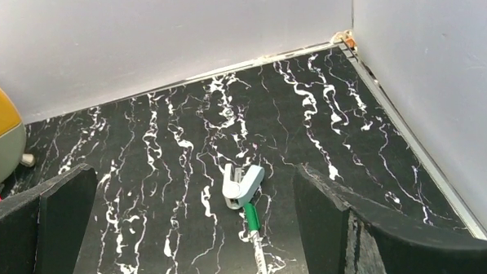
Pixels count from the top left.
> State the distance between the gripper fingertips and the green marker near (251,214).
~32 cm
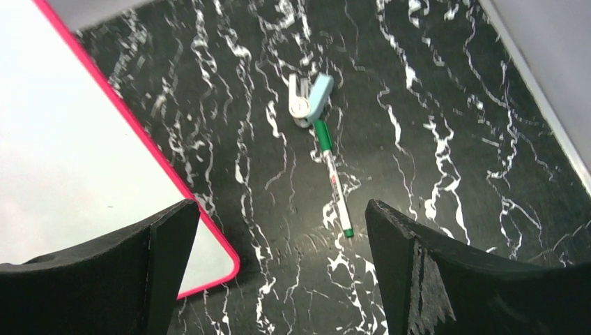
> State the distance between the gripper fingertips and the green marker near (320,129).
~22 cm
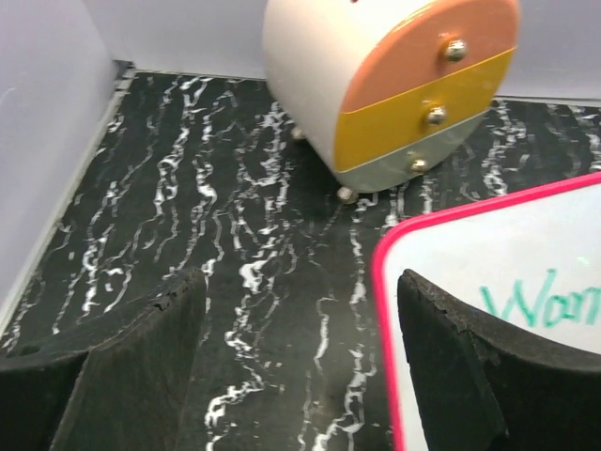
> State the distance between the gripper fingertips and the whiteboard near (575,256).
~19 cm
